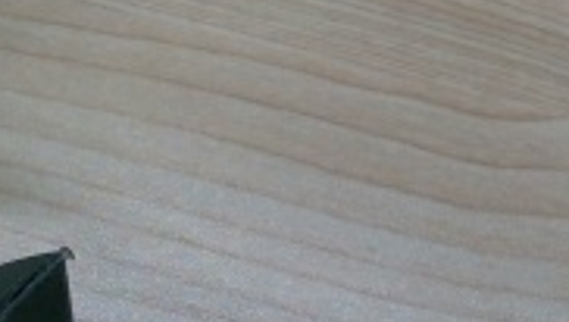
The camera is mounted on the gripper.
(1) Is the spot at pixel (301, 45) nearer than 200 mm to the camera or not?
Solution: yes
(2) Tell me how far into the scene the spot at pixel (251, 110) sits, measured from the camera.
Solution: From the lens, the spot at pixel (251, 110) is about 12.2 cm away.
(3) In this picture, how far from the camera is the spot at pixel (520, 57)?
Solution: In camera coordinates, the spot at pixel (520, 57) has a depth of 12.4 cm.
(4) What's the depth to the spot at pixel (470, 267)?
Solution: The camera sees the spot at pixel (470, 267) at a depth of 10.3 cm.
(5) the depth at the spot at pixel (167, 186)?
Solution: From the lens, the spot at pixel (167, 186) is about 11.5 cm away.
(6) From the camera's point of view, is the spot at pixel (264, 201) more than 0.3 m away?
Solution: no
